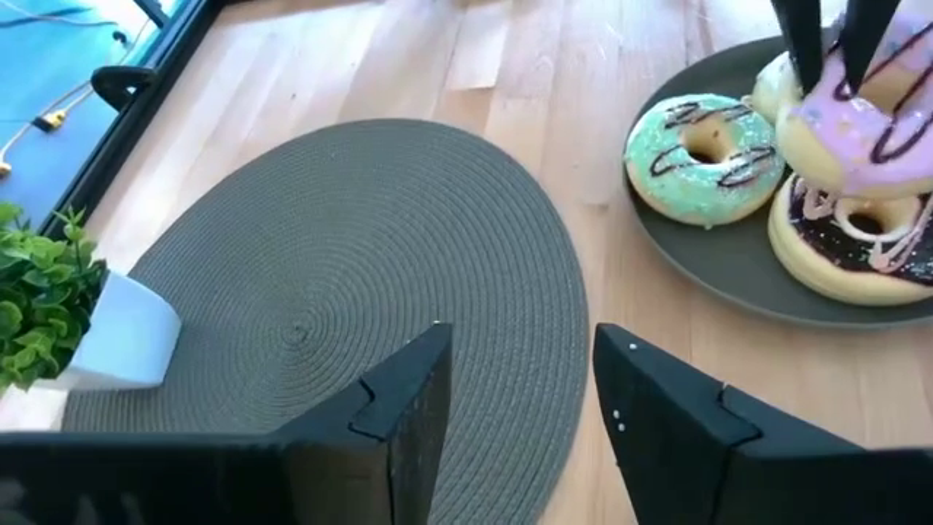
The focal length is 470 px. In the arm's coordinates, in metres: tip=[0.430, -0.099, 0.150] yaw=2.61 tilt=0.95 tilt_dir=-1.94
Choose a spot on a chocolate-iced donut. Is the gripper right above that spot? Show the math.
Chocolate-iced donut: at (855, 239)
Spot straight below the gripper: (562, 472)
Offset right in the picture ≈ 0.148 m
Offset up in the picture ≈ 0.087 m
Picture right, in the arm's axes = (cos(yaw), sin(yaw)) = (cos(2.61), sin(2.61)) = (-0.862, 0.507)
Picture up, in the arm's axes = (-sin(yaw), cos(yaw)) = (-0.507, -0.862)
Move = offset right × picture right + offset up × picture up = 0.148 × (-0.862, 0.507) + 0.087 × (-0.507, -0.862) = (-0.172, 0.000) m
Target = tip + move = (0.430, -0.099) + (-0.172, 0.000) = (0.258, -0.099) m
Length of the move = √((-0.172)² + 0.000²) = 0.172 m
Lined up (within 0.02 m)? 0.172 ≥ 0.02, so no
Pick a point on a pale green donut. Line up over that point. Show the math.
Pale green donut: at (704, 153)
Spot straight below the gripper: (562, 472)
Offset right in the picture ≈ 0.101 m
Offset up in the picture ≈ 0.160 m
Picture right, in the arm's axes = (cos(yaw), sin(yaw)) = (cos(2.61), sin(2.61)) = (-0.862, 0.507)
Picture up, in the arm's axes = (-sin(yaw), cos(yaw)) = (-0.507, -0.862)
Move = offset right × picture right + offset up × picture up = 0.101 × (-0.862, 0.507) + 0.160 × (-0.507, -0.862) = (-0.168, -0.087) m
Target = tip + move = (0.430, -0.099) + (-0.168, -0.087) = (0.262, -0.186) m
Length of the move = √((-0.168)² + (-0.087)²) = 0.189 m
Lined up before moving (within 0.02 m)? 0.189 ≥ 0.02, so no
